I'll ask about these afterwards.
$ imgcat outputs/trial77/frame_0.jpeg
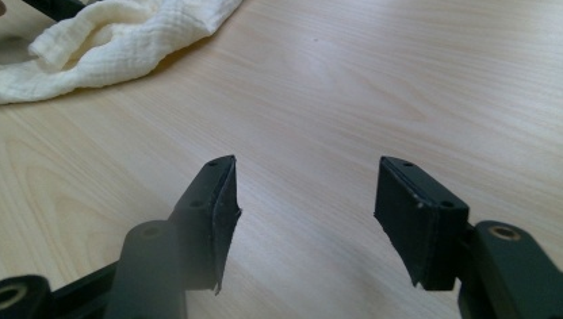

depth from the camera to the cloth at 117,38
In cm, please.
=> 23.3 cm
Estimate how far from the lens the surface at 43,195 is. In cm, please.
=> 16.9 cm
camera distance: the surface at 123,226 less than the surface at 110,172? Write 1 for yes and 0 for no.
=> 1
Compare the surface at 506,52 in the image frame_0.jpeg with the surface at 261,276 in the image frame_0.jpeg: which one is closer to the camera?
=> the surface at 261,276 in the image frame_0.jpeg
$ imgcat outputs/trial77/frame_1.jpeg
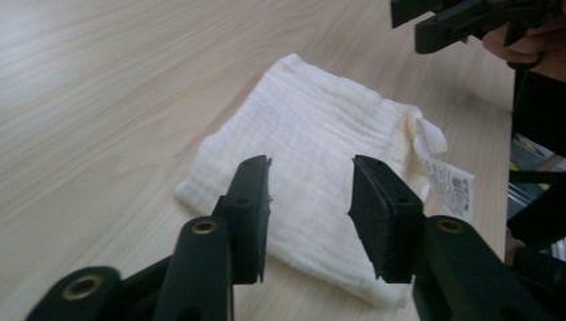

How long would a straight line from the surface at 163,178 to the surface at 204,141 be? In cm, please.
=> 3.5 cm
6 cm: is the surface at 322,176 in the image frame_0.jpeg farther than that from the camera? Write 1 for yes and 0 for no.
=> 1
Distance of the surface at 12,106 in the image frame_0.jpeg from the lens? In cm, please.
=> 22.9 cm
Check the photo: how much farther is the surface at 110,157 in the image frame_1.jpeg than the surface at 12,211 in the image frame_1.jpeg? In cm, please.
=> 2.8 cm
